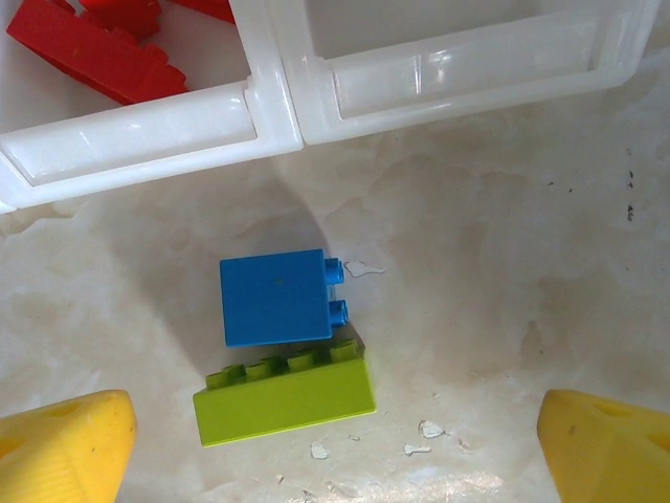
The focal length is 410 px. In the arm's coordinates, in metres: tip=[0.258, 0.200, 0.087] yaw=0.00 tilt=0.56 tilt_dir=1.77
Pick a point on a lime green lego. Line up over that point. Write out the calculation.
Lime green lego: at (275, 395)
Spot straight below the gripper: (354, 371)
Offset right in the image ≈ -0.028 m
Offset up in the image ≈ -0.008 m
Image right, in the arm's axes = (cos(yaw), sin(yaw)) = (cos(0.00), sin(0.00)) = (1.000, 0.000)
Image up, in the arm's axes = (-sin(yaw), cos(yaw)) = (0.000, 1.000)
Move = offset right · image right + offset up · image up = -0.028 · (1.000, 0.000) + (-0.008) · (0.000, 1.000) = (-0.028, -0.008) m
Target = tip + move = (0.258, 0.200) + (-0.028, -0.008) = (0.230, 0.192) m
Distance to move = √((-0.028)² + (-0.008)²) = 0.029 m
Lined up before moving (within 0.02 m)? 0.029 ≥ 0.02, so no
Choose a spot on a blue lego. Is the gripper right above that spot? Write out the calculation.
Blue lego: at (280, 301)
Spot straight below the gripper: (354, 371)
Offset right in the image ≈ -0.026 m
Offset up in the image ≈ 0.025 m
Image right, in the arm's axes = (cos(yaw), sin(yaw)) = (cos(0.00), sin(0.00)) = (1.000, 0.000)
Image up, in the arm's axes = (-sin(yaw), cos(yaw)) = (0.000, 1.000)
Move = offset right · image right + offset up · image up = -0.026 · (1.000, 0.000) + 0.025 · (0.000, 1.000) = (-0.026, 0.025) m
Target = tip + move = (0.258, 0.200) + (-0.026, 0.025) = (0.232, 0.225) m
Distance to move = √((-0.026)² + 0.025²) = 0.036 m
Lined up (within 0.02 m)? 0.036 ≥ 0.02, so no
